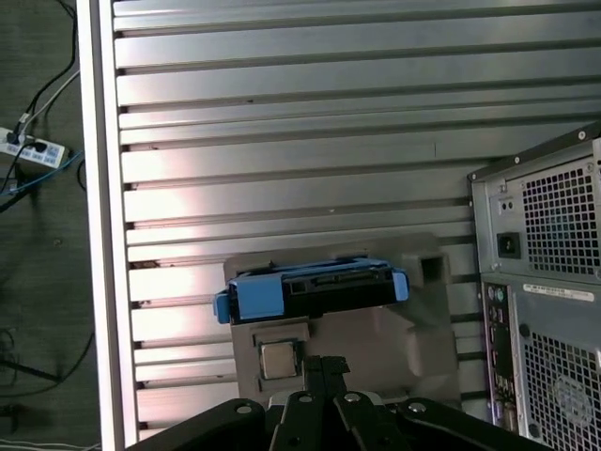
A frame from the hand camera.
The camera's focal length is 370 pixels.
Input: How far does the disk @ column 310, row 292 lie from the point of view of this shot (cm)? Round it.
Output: It's 22cm away.
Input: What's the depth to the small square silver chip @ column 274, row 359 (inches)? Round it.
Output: Roughly 14in from the viewpoint.
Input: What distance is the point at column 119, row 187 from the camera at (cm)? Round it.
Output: Close to 38cm.
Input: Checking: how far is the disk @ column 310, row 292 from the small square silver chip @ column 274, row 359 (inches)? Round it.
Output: Close to 6in.
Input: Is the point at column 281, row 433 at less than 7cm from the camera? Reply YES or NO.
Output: NO
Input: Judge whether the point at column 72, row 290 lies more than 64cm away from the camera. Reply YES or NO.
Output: YES
